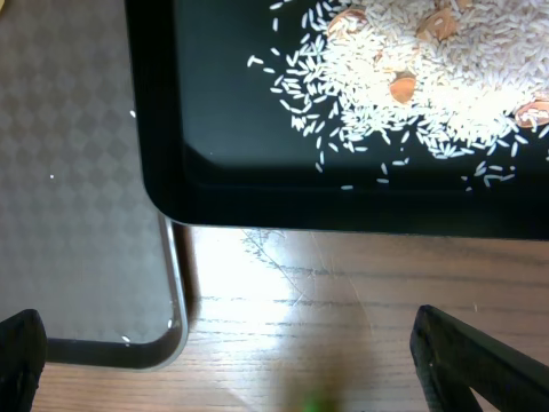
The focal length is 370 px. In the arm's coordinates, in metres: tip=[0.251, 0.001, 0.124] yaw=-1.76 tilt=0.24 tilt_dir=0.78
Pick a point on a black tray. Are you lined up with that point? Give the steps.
Black tray: at (230, 175)
Going straight down, the gripper lands at: (265, 205)
Offset right in the image ≈ -0.023 m
Offset up in the image ≈ 0.013 m
Image right, in the arm's axes = (cos(yaw), sin(yaw)) = (cos(-1.76), sin(-1.76)) = (-0.188, -0.982)
Image up, in the arm's axes = (-sin(yaw), cos(yaw)) = (0.982, -0.188)
Move = offset right * image right + offset up * image up = -0.023 * (-0.188, -0.982) + 0.013 * (0.982, -0.188) = (0.017, 0.020) m
Target = tip + move = (0.251, 0.001) + (0.017, 0.020) = (0.268, 0.021) m
Length of the move = sqrt(0.017^2 + 0.020^2) = 0.026 m
Lined up (within 0.02 m)? 0.026 >= 0.02, so no
